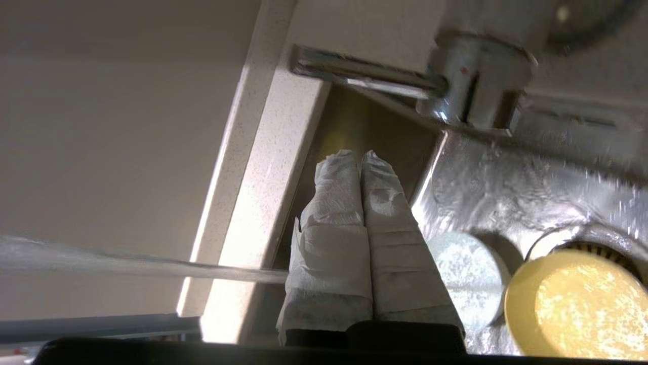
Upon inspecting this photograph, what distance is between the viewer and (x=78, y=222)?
527 millimetres

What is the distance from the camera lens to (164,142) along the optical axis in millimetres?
548

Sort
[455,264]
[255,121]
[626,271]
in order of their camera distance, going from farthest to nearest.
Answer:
[255,121]
[455,264]
[626,271]

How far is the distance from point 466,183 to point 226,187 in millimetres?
409

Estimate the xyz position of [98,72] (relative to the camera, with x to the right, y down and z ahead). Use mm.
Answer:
(-337, -166, 478)

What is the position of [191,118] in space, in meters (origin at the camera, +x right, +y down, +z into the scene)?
(-0.230, -0.112, 0.554)

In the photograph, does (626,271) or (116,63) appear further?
(116,63)

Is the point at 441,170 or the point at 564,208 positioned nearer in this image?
the point at 564,208

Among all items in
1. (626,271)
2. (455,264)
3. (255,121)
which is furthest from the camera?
(255,121)

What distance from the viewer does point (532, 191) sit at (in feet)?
1.209

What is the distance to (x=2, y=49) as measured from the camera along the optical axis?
42.5 cm

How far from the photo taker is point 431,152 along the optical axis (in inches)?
19.93

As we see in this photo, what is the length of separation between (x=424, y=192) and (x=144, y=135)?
461mm

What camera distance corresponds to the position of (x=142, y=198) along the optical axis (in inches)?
22.10

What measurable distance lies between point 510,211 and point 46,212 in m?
0.667

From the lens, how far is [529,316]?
33.4 centimetres

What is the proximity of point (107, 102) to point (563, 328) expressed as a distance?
65.5 cm

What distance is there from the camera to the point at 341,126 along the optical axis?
444mm

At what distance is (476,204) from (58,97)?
0.606 m

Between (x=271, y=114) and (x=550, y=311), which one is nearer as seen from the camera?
(x=550, y=311)

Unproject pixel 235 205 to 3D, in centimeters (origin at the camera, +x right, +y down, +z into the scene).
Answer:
(-16.8, 3.9, 60.6)

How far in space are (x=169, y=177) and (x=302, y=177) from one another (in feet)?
0.885

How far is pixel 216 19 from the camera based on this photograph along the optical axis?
20.49 inches
